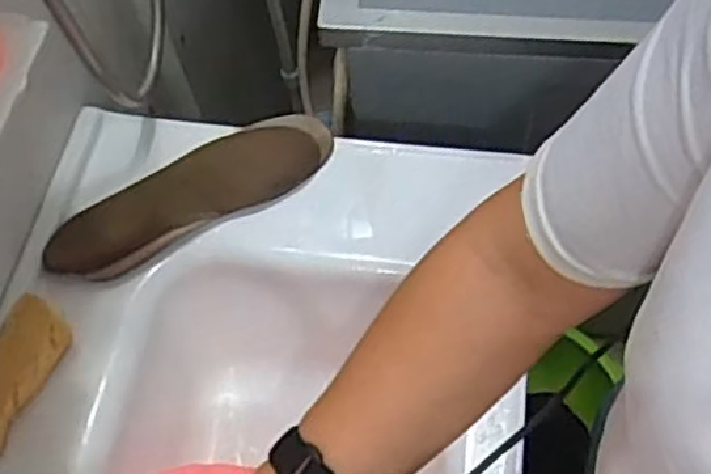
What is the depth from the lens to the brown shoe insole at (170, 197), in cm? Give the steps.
Opposite edges: (42, 269), (327, 131)
True size across the view ≈ 30.4 cm
Apparent size = √((327 - 42)² + (269 - 131)²) = 317 px
Focal length ≈ 830 px
Distance = focal length · true size / apparent size = 830 · 30.4 / 317 = 79.6 cm
